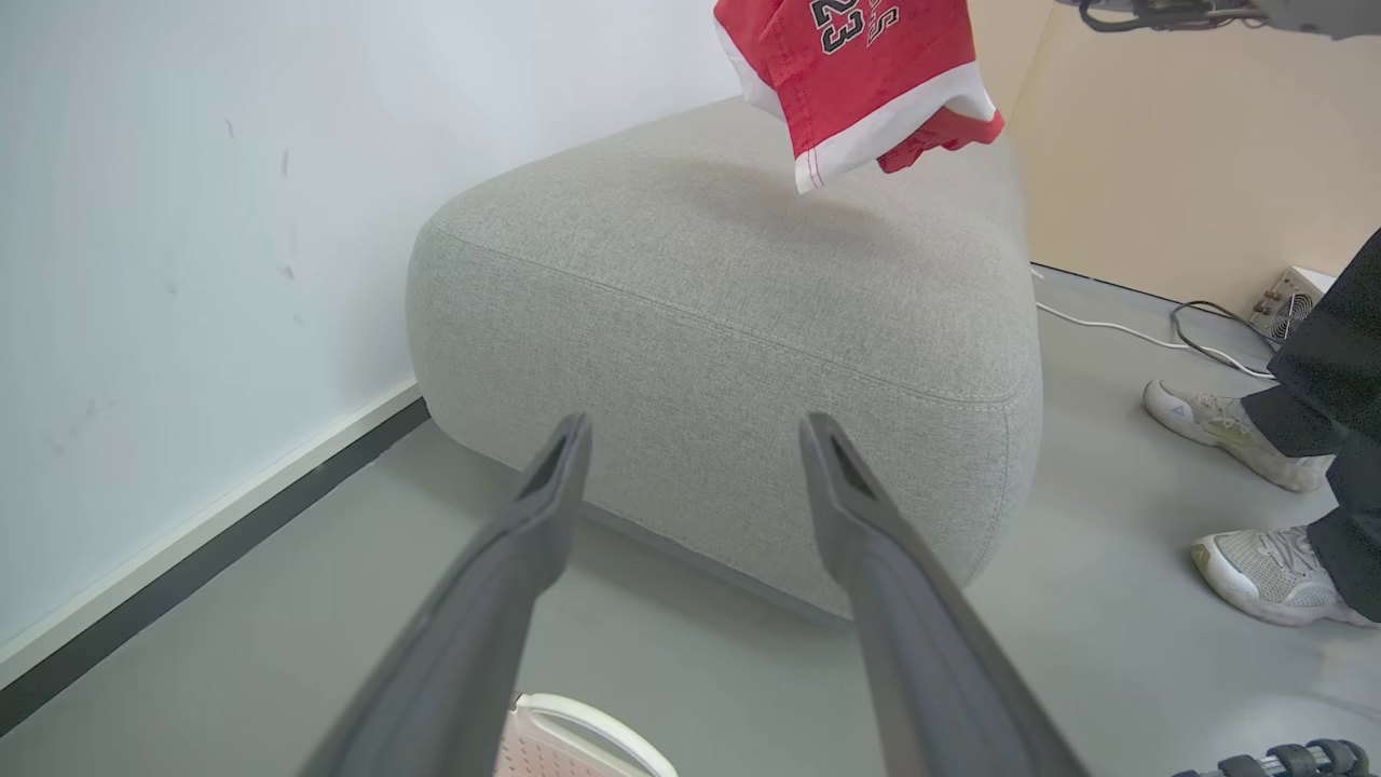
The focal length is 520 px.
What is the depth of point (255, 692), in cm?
41.8
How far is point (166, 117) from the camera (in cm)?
34.6
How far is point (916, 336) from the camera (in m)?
0.359
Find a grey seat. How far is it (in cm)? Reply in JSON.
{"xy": [735, 291], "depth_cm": 38.0}
